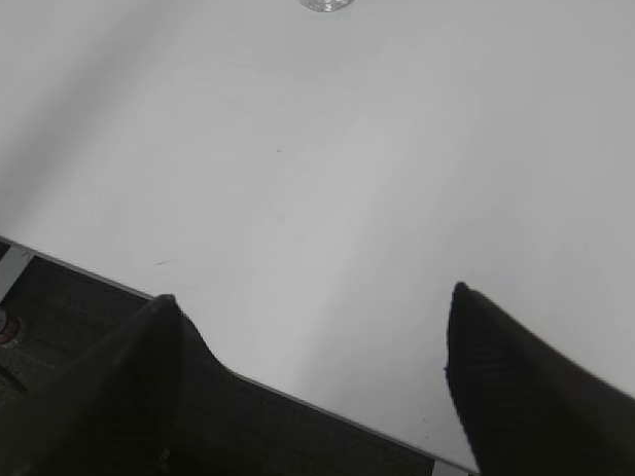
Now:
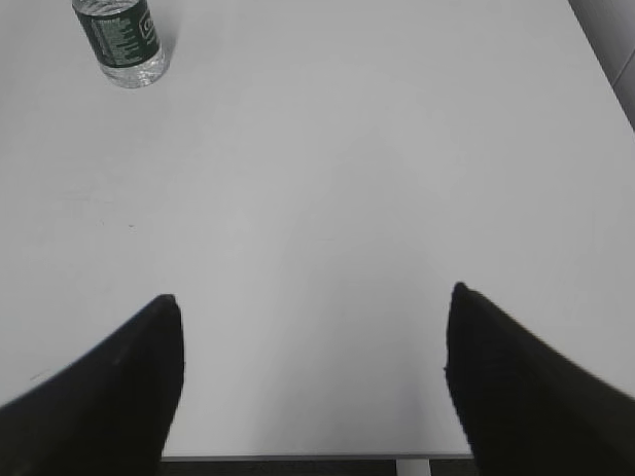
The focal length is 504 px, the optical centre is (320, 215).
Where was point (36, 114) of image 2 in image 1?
[218, 17]
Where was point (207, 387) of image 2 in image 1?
[301, 330]
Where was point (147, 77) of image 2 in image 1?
[333, 3]
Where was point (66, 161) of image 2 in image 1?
[233, 71]
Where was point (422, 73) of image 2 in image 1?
[625, 78]
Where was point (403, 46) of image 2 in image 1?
[613, 41]
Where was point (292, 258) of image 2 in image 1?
[418, 236]
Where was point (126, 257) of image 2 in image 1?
[261, 181]
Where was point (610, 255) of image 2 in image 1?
out of view
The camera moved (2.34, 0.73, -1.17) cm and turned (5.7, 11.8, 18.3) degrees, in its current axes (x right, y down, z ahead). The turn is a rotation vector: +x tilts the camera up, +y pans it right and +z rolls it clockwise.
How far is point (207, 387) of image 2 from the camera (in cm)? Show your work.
In image 1: (301, 330)
Lens distortion: small
Without the rotation = (301, 330) rotated by (-5.7, -11.8, -18.3) degrees = (242, 404)
Shift in x = 242 - 207 = 35 px
Pixels from centre = 242 - 320 = -78 px
Depth = (focal length × move right - pixels from centre × move ahead) / shift = (504 × 2.34 - (-78) × (-1.17)) / 35 = (1179.36 - 91.26) / 35 = 1088.1 / 35 = 31.1 cm
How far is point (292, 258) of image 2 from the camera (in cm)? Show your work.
In image 1: (418, 236)
Lens distortion: small
Without the rotation = (418, 236) rotated by (-5.7, -11.8, -18.3) degrees = (324, 270)
Shift in x = 324 - 292 = 32 px
Pixels from centre = 324 - 320 = 4 px
Depth = (focal length × move right - pixels from centre × move ahead) / shift = (504 × 2.34 - 4 × (-1.17)) / 32 = (1179.36 - (-4.68)) / 32 = 1184.04 / 32 = 37.0 cm
